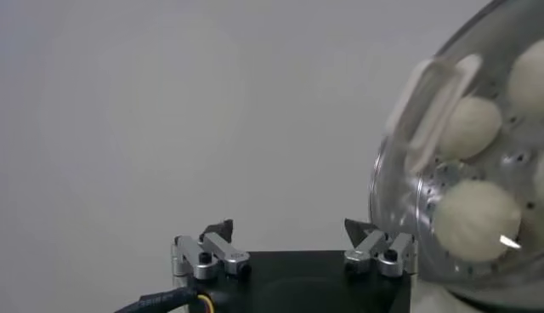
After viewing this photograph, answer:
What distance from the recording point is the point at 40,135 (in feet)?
1.861

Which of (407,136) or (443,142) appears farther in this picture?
(407,136)

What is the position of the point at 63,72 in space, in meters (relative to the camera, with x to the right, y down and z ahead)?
(-0.416, -0.170, 0.544)

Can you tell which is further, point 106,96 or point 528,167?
point 106,96

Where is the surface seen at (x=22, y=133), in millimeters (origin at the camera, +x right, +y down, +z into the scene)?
(-516, -51, 566)

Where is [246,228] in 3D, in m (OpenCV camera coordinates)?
(-0.063, 0.151, 0.613)

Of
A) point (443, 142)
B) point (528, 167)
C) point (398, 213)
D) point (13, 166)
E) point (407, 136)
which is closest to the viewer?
point (528, 167)

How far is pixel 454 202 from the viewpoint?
0.872 ft

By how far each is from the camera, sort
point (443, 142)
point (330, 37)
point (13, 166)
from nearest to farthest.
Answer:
point (443, 142) < point (330, 37) < point (13, 166)

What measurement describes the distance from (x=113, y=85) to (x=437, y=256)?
613 millimetres

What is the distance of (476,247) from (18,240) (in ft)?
2.747

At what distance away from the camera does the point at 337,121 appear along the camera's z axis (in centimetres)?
56.7

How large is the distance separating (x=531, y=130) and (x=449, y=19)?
14.23 inches

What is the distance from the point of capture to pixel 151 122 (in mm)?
566

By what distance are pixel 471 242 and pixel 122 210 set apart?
0.620 metres

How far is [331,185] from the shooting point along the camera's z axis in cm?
59.3

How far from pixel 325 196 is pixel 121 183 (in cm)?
43.5

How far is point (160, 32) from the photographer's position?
1.749 ft

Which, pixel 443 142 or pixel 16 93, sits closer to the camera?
pixel 443 142

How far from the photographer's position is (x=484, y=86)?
0.327 meters

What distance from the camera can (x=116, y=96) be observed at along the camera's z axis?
0.555 meters

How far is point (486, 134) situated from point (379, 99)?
0.893 ft

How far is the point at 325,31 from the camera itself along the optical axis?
53.3 cm
